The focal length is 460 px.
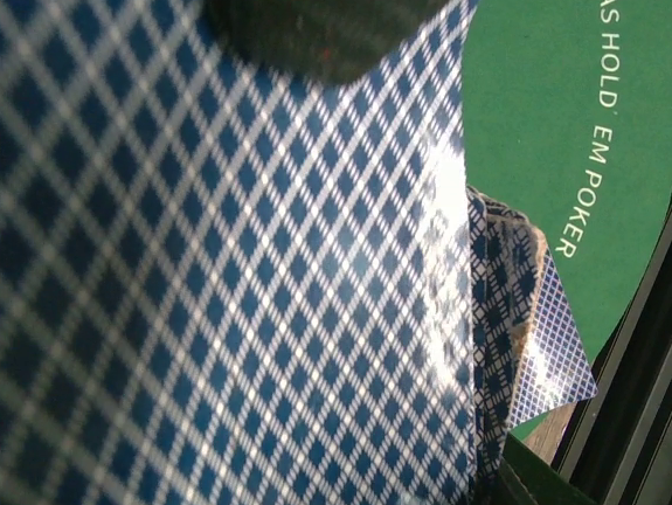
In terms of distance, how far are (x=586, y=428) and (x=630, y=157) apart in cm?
14.7

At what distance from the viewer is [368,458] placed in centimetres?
5.2

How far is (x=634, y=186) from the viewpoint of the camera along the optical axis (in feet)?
0.774

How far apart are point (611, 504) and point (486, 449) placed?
0.759 feet

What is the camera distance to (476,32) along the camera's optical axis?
0.223m

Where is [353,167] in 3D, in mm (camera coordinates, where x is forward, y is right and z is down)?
(46, 2, -8)

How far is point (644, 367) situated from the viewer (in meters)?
0.244

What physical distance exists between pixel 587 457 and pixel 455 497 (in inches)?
9.06

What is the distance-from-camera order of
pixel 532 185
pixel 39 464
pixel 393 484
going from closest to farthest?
pixel 39 464 < pixel 393 484 < pixel 532 185

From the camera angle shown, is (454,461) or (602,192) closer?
(454,461)

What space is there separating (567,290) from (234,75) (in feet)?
0.758

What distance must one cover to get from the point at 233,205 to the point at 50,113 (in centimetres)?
1.5

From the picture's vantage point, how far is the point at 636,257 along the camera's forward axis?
9.29 inches

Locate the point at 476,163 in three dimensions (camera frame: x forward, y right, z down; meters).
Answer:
(0.222, 0.069, -0.044)

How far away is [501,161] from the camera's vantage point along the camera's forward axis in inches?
8.84

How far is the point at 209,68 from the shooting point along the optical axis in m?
0.039

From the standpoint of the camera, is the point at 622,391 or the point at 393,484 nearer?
the point at 393,484

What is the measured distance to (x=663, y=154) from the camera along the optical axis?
239mm

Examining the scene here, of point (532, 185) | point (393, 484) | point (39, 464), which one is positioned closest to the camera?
point (39, 464)

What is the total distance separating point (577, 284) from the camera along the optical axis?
231 millimetres

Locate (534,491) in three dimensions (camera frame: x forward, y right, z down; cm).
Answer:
(5.8, 2.6, 3.2)

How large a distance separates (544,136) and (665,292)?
0.379 ft

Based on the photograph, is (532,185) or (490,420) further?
(532,185)
